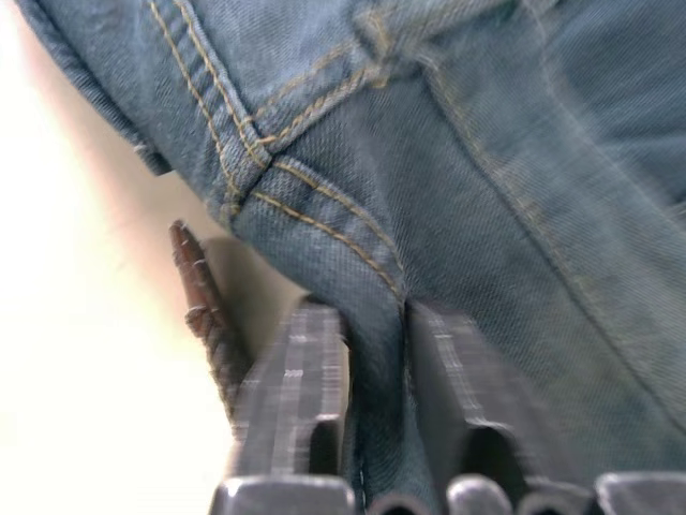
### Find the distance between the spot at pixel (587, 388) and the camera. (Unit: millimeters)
103 millimeters

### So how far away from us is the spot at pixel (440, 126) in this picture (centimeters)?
10.3 centimeters

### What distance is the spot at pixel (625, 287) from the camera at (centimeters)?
10.7 centimeters

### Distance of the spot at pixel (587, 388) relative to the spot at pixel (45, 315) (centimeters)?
16.1 centimeters

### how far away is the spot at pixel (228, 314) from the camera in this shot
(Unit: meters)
0.130 meters

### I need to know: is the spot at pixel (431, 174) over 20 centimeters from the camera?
nope

